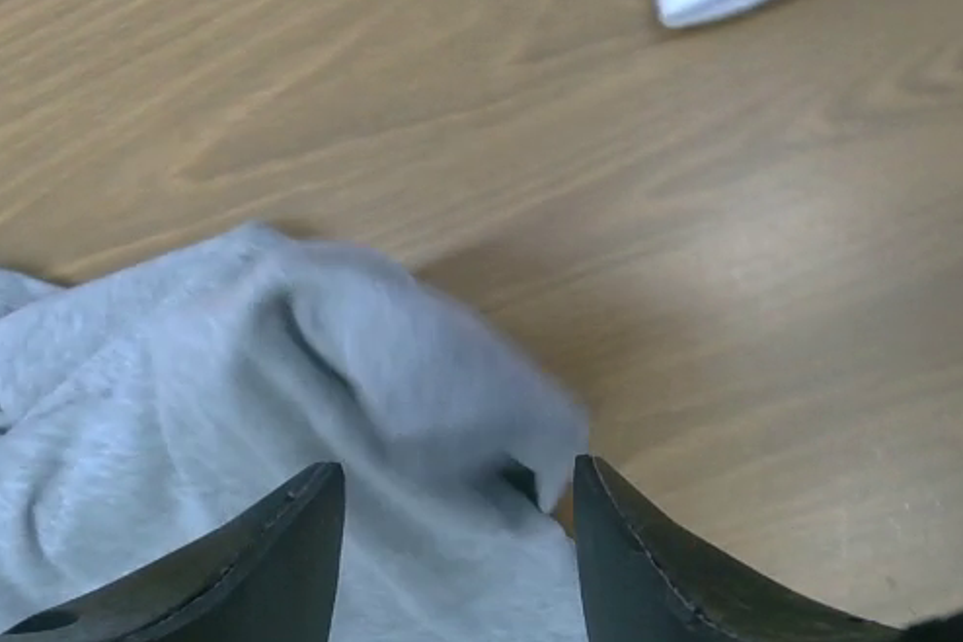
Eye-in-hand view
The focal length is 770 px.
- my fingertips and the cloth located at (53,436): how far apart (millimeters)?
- 191 mm.
